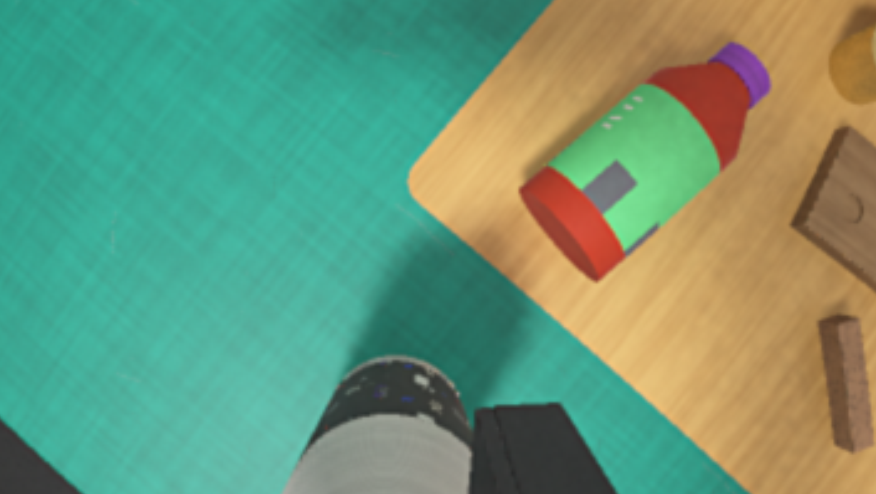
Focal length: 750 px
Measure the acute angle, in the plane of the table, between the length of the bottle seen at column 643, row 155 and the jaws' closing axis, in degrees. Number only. 39
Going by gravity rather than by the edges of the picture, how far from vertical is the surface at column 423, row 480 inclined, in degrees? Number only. 26
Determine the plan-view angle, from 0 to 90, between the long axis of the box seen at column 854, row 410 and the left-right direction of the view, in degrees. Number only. 76
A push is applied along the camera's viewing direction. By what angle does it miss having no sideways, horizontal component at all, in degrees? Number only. 2
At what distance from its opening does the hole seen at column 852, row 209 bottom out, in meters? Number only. 0.003
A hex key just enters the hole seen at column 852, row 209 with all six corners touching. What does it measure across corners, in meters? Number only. 0.014
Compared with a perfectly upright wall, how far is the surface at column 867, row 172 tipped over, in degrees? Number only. 90
